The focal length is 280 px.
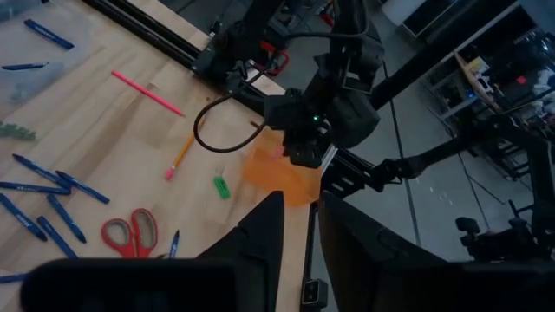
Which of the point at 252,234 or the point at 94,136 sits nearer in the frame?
the point at 252,234

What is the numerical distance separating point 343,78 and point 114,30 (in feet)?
1.838

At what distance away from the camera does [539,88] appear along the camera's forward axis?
4305mm

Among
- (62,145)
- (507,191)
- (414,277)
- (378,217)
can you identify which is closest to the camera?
(414,277)

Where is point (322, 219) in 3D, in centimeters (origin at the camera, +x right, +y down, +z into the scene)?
(1.5, 2.1, 9.8)

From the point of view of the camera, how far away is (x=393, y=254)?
0.061 metres

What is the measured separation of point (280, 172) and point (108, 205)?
0.376m

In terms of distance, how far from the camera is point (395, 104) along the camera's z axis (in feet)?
13.732

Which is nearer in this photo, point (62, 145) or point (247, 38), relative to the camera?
point (62, 145)

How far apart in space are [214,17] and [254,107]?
221.7 cm

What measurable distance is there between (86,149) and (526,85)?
5926 mm

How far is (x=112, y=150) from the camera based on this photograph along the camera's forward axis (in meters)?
0.500

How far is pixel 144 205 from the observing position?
0.483 metres

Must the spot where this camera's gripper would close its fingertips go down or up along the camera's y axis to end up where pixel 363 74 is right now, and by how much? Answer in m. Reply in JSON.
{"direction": "up", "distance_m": 0.148}

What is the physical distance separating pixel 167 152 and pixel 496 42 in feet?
20.787

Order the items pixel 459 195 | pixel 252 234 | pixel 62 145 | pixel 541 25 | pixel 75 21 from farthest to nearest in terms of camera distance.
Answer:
pixel 541 25
pixel 459 195
pixel 75 21
pixel 62 145
pixel 252 234

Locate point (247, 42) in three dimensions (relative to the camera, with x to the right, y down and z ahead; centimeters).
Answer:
(-7.4, -26.9, 65.2)

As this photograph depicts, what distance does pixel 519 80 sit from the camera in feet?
14.814

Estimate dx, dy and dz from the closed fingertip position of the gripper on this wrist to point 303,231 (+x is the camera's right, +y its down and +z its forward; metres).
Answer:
(0.049, 0.156, 0.561)

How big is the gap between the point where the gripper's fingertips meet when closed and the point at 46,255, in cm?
43.2

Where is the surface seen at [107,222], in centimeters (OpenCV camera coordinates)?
(-26.8, 10.0, 43.5)

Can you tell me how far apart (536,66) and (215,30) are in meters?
4.998

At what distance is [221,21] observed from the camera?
2.460 metres

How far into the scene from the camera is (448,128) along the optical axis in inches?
202.08

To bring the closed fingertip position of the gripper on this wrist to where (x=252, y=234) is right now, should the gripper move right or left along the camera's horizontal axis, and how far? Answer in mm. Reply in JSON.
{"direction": "left", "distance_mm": 17}

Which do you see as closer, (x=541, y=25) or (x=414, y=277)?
(x=414, y=277)

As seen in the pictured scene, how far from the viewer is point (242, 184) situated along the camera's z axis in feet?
2.081
